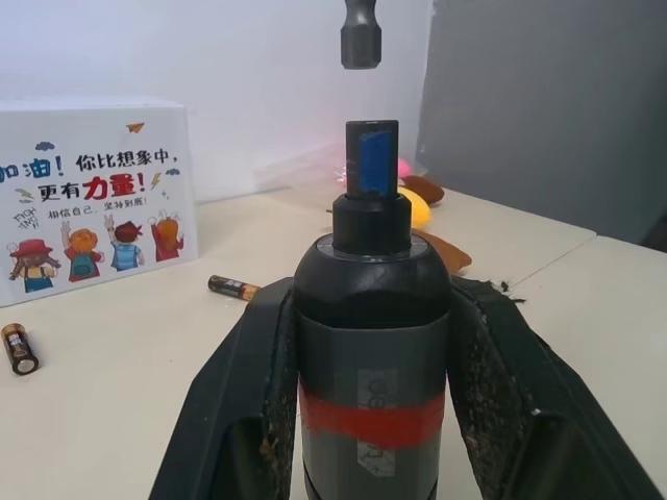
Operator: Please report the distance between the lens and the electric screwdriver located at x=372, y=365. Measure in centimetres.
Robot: Roughly 7.7 cm
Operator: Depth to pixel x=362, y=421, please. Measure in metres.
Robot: Roughly 0.081 m
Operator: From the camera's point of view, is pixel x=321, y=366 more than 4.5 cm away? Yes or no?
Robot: Yes
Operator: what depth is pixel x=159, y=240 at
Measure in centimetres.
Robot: Roughly 39.0 cm
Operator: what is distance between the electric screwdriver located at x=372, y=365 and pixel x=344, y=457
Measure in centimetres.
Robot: Roughly 2.4 cm
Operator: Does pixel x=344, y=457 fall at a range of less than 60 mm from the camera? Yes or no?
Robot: No
